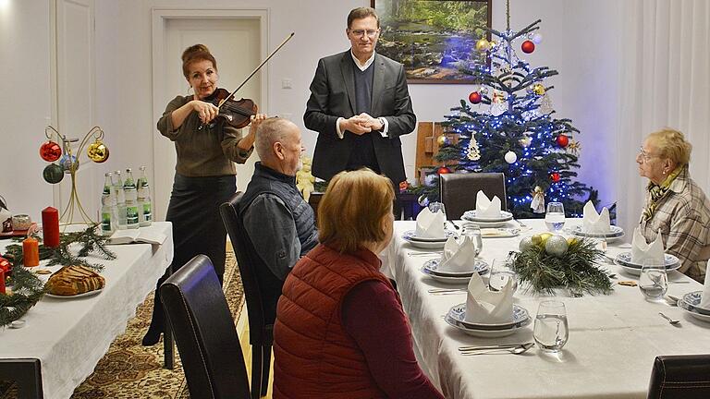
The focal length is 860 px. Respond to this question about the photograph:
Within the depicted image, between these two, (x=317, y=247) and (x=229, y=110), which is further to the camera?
(x=229, y=110)

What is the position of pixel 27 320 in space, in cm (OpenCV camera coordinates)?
(-87, 32, 228)

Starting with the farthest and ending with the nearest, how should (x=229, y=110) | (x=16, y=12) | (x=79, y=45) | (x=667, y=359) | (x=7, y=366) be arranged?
(x=79, y=45), (x=16, y=12), (x=229, y=110), (x=7, y=366), (x=667, y=359)

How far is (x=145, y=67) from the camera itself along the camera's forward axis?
761 cm

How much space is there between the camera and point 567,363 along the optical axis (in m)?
1.99

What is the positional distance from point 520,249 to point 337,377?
3.84 ft

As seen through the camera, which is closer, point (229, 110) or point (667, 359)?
point (667, 359)

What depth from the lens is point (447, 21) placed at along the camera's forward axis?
299 inches

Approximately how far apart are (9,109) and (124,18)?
2747 millimetres

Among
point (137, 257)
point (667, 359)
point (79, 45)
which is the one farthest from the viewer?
point (79, 45)

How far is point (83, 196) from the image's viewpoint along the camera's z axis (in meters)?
6.53

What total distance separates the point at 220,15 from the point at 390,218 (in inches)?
228

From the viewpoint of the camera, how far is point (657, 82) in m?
5.42

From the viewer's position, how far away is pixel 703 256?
3.18m

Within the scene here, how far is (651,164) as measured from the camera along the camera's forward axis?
3447 mm

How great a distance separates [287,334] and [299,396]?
15cm

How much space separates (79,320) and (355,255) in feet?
2.58

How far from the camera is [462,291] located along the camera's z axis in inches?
105

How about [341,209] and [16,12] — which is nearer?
[341,209]

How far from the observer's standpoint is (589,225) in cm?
348

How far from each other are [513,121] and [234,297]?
2269mm

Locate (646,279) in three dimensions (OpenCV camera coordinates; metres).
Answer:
(0.83, 0.23, 2.47)

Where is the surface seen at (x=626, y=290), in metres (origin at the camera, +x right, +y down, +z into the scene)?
(0.83, 0.28, 2.64)
